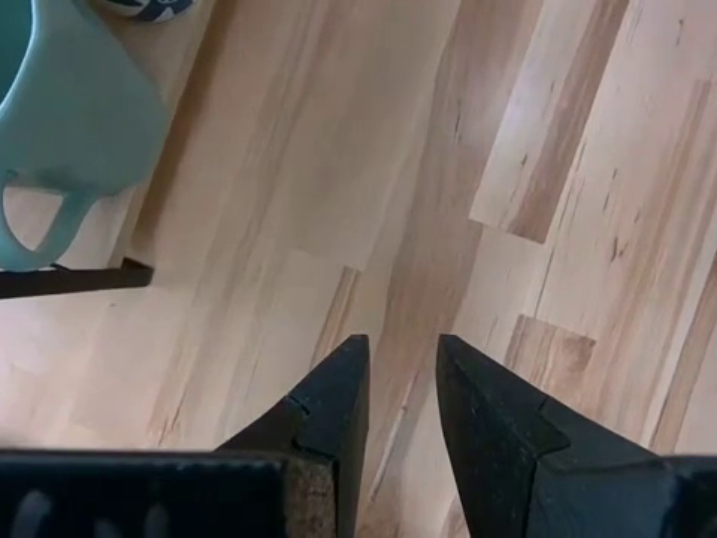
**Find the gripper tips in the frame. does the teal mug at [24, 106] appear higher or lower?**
higher

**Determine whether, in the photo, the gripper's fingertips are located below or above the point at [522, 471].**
above

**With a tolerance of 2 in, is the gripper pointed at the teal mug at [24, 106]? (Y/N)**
N

